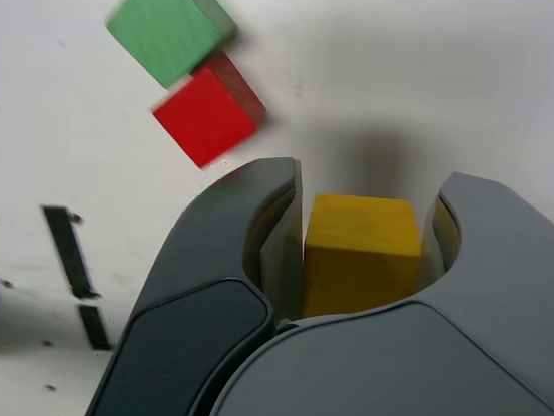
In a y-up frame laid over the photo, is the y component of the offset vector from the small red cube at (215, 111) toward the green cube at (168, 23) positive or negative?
positive
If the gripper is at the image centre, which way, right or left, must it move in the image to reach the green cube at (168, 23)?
left
